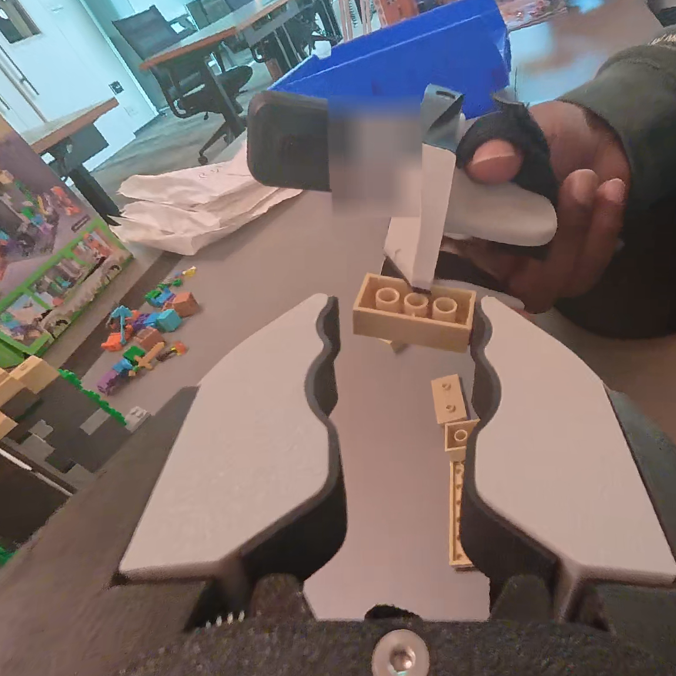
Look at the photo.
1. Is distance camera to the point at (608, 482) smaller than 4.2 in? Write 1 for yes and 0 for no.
1
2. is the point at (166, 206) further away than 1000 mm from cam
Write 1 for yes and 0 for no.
0
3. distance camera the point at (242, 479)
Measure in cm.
Roughly 8 cm.
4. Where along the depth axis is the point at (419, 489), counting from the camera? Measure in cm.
Approximately 23 cm.
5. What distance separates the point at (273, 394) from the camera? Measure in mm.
Depth: 93 mm.
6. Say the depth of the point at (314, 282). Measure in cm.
Approximately 42 cm.
